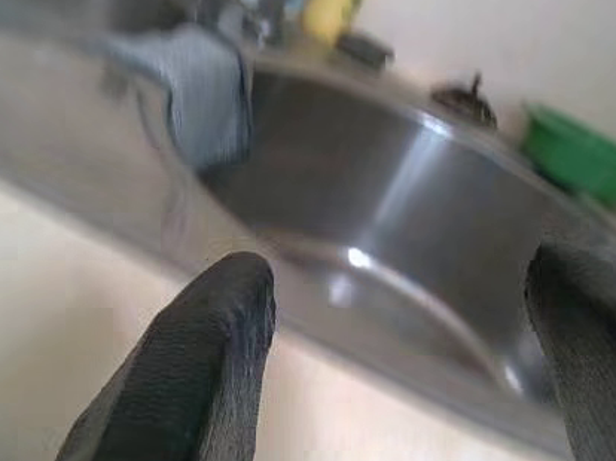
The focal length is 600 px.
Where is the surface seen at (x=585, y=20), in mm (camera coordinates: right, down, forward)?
(277, -210, 582)

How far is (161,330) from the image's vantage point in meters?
0.07

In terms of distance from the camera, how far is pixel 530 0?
586mm

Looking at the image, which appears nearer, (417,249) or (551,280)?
(551,280)

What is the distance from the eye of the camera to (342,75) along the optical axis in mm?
554

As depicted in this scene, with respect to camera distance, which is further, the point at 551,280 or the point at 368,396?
the point at 368,396

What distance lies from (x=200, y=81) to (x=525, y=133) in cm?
32.8

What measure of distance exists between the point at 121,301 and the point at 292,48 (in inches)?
16.68

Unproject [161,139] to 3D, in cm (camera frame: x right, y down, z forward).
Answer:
(-6.6, -4.1, 27.8)

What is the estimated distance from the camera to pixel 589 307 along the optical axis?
7.6cm

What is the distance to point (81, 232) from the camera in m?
0.18

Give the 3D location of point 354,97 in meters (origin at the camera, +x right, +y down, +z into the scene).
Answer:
(0.042, -0.119, 0.539)

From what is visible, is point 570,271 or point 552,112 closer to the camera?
point 570,271

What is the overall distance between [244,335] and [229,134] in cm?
39.7

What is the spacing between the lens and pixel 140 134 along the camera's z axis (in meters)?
0.27

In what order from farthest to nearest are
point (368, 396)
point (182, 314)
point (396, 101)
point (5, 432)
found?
point (396, 101)
point (368, 396)
point (5, 432)
point (182, 314)

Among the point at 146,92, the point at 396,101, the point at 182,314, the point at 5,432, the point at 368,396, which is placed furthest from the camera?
the point at 396,101

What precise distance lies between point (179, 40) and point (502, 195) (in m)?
0.31

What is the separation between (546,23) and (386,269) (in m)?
0.30

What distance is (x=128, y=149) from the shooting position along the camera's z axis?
255mm

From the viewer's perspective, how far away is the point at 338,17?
59.8cm

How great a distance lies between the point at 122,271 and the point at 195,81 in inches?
8.91

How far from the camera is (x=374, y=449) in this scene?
0.522ft
